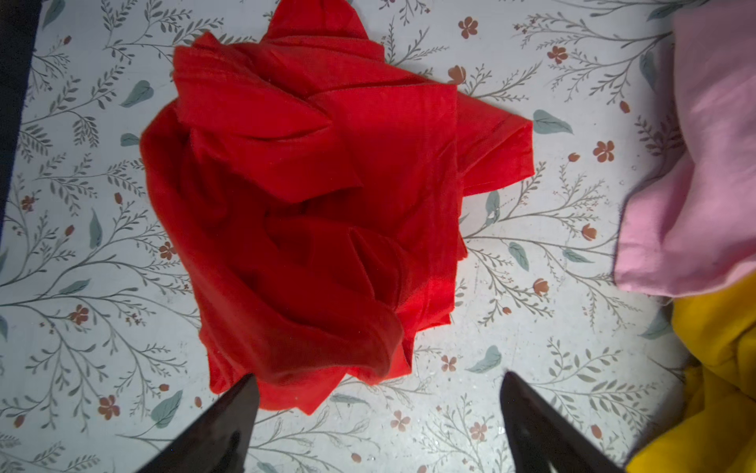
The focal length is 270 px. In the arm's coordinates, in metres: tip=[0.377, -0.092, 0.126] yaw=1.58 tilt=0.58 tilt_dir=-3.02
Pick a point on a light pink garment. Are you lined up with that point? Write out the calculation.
Light pink garment: at (686, 248)
Where the gripper would land: (380, 361)
Offset right in the image: about 0.198 m
Offset up in the image: about 0.052 m
Image right, in the arm's axes = (cos(yaw), sin(yaw)) = (cos(1.58), sin(1.58)) = (-0.009, 1.000)
Image up, in the arm's axes = (-sin(yaw), cos(yaw)) = (-1.000, -0.009)
Move = offset right * image right + offset up * image up = 0.198 * (-0.009, 1.000) + 0.052 * (-1.000, -0.009) = (-0.054, 0.198) m
Target = tip + move = (0.377, -0.092) + (-0.054, 0.198) = (0.323, 0.106) m
Length of the move = sqrt((-0.054)^2 + 0.198^2) = 0.205 m
Lined up (within 0.02 m)? 0.205 >= 0.02, so no
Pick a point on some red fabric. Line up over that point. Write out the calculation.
Red fabric: at (316, 158)
Where the gripper would land: (380, 361)
Offset right in the image: about -0.037 m
Offset up in the image: about 0.099 m
Image right, in the arm's axes = (cos(yaw), sin(yaw)) = (cos(1.58), sin(1.58)) = (-0.009, 1.000)
Image up, in the arm's axes = (-sin(yaw), cos(yaw)) = (-1.000, -0.009)
Move = offset right * image right + offset up * image up = -0.037 * (-0.009, 1.000) + 0.099 * (-1.000, -0.009) = (-0.099, -0.038) m
Target = tip + move = (0.377, -0.092) + (-0.099, -0.038) = (0.278, -0.130) m
Length of the move = sqrt((-0.099)^2 + (-0.038)^2) = 0.106 m
Lined up before the move (within 0.02 m)? 0.106 >= 0.02, so no
